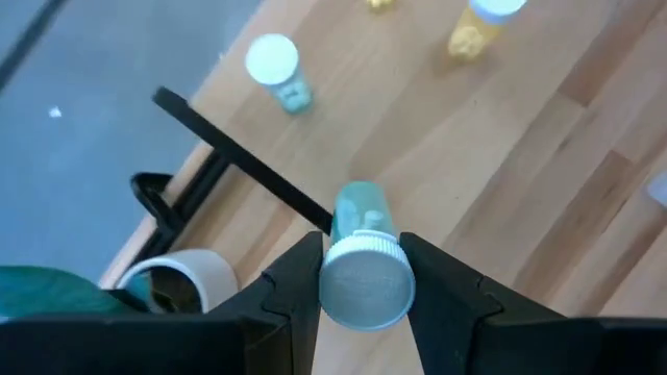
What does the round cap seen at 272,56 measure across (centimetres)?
Just about 2.7 centimetres.
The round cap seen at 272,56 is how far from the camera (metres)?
0.168 metres.
